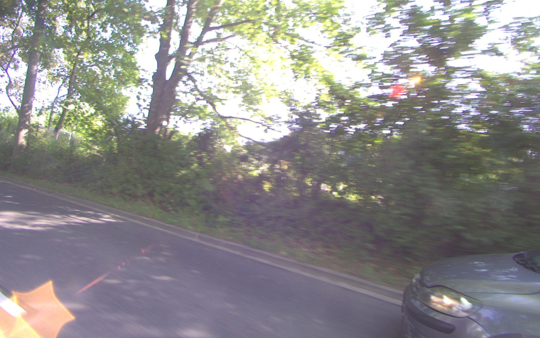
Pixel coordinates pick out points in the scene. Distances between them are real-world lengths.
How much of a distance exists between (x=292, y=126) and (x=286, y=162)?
750 mm

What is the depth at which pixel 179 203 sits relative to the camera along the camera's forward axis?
774 centimetres

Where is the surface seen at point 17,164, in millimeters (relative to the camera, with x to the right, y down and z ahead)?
(-9884, -169, 11713)

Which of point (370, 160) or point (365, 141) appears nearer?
point (370, 160)

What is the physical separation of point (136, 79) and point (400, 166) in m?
8.05

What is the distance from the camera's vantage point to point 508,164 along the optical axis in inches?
186

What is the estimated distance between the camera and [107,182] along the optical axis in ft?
31.3

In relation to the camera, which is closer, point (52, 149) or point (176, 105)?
point (176, 105)

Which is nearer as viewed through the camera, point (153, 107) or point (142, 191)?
point (142, 191)

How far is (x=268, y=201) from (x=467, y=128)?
404 cm

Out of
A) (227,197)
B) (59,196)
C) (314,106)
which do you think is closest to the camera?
(314,106)

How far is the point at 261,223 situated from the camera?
680 centimetres

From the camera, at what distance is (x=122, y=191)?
896cm

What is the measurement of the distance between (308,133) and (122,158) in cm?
591

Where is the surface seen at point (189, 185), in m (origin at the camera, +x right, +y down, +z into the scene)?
(-2.05, 0.40, 7.69)

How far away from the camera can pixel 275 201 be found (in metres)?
6.63

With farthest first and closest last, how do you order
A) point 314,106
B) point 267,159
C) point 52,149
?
point 52,149 → point 267,159 → point 314,106

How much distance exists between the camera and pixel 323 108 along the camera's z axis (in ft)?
22.6

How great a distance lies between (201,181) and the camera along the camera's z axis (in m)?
7.66

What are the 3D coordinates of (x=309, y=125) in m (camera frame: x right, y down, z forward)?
(0.85, -0.91, 6.58)

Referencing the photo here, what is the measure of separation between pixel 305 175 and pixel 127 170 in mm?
5538

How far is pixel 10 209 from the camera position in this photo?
21.1 ft

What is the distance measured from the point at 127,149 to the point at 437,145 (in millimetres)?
8084
